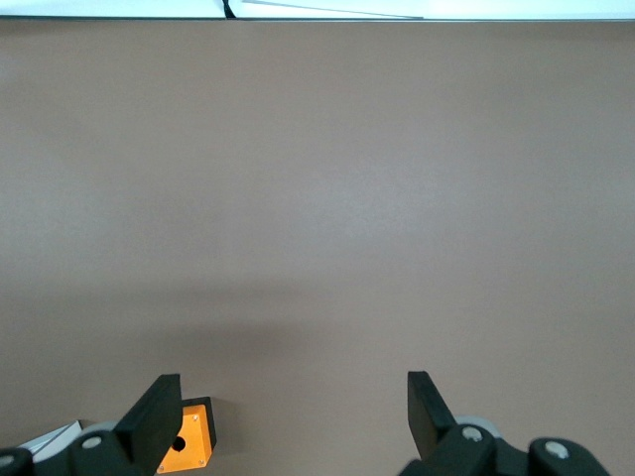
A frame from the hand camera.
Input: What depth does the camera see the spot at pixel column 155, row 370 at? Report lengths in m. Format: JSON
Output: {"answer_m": 0.611}
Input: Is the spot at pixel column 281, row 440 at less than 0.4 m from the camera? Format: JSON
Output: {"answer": false}
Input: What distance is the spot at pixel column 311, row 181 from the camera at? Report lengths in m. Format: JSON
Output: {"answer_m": 0.611}
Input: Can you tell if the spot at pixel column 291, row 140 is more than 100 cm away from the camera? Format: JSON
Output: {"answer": false}
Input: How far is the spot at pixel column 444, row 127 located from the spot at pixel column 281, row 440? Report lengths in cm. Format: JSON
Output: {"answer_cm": 56.7}
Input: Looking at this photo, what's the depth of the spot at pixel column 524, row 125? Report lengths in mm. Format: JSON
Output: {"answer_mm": 612}
